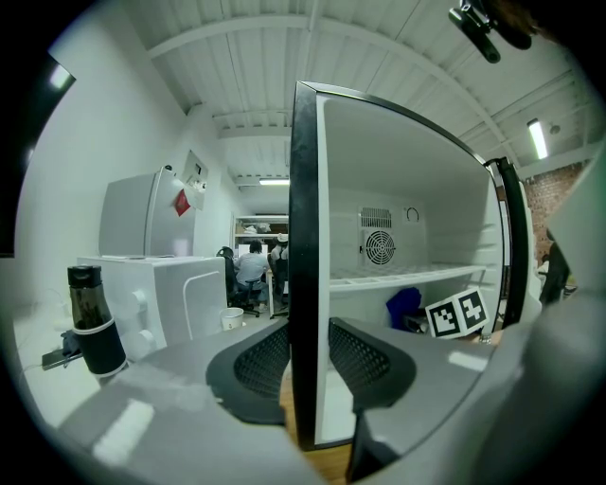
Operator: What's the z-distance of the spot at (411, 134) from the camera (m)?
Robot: I'd say 0.129 meters.
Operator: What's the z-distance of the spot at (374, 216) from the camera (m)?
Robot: I'd say 0.333 meters.
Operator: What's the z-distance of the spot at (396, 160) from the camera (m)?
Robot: I'd say 0.187 meters.
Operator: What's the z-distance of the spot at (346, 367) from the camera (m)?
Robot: I'd say 0.076 meters.
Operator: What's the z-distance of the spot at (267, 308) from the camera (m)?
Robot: I'd say 2.410 meters.
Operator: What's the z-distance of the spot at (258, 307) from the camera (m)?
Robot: I'd say 2.393 meters.
